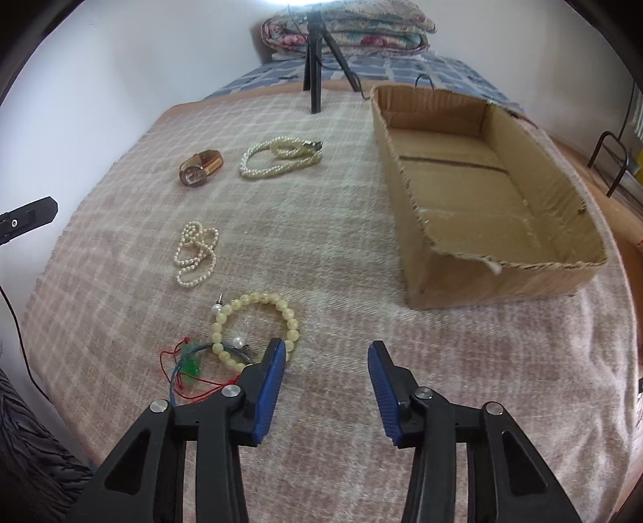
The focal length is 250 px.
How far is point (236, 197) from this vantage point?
0.231 meters

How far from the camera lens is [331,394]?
0.136 m

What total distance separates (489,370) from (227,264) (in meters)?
0.209

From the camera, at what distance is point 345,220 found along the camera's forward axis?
0.650ft

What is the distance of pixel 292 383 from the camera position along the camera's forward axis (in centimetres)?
14.2

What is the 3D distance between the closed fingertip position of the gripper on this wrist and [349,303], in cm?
4.3

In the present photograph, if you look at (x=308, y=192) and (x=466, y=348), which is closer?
(x=466, y=348)

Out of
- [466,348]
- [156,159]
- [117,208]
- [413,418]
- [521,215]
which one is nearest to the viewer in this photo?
[413,418]

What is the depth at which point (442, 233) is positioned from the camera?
0.566 feet

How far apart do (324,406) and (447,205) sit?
187 mm

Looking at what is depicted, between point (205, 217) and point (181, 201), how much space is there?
0.206ft

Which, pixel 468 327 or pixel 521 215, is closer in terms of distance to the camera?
pixel 468 327

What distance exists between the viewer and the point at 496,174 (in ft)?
0.695

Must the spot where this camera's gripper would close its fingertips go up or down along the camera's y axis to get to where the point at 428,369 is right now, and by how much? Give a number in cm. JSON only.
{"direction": "down", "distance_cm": 1.8}

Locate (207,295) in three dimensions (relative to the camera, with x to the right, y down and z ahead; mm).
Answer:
(-91, 12, 178)

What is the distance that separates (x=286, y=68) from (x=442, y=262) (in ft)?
3.218

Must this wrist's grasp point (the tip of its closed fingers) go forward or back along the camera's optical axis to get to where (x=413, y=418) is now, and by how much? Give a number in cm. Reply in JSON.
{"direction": "back", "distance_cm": 6.5}

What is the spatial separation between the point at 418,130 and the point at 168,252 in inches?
12.81

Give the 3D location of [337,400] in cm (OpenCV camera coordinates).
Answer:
(0.8, 7.1, 13.3)

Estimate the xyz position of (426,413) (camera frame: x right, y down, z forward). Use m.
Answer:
(0.031, 0.040, 0.062)

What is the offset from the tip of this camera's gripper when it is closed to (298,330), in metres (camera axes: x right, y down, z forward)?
(-0.017, -0.004, 0.029)

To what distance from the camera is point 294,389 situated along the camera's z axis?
0.140 metres

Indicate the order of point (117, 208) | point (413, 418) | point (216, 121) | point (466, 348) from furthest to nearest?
point (216, 121)
point (117, 208)
point (466, 348)
point (413, 418)

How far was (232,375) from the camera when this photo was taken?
14.7 centimetres

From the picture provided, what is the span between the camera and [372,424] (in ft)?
0.405

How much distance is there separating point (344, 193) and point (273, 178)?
0.081 metres

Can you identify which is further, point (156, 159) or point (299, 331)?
point (156, 159)
